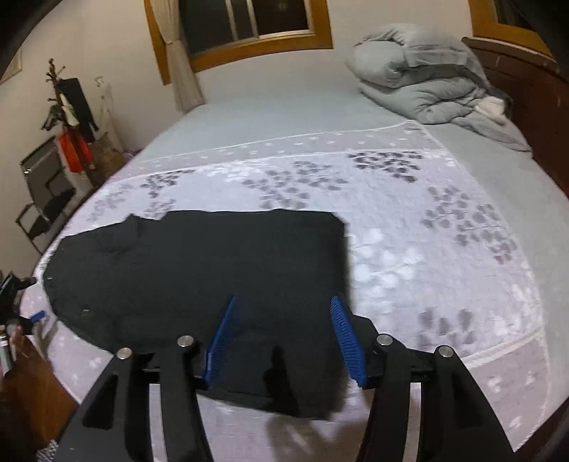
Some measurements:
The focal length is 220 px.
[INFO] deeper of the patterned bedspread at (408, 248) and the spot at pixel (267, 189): The spot at pixel (267, 189)
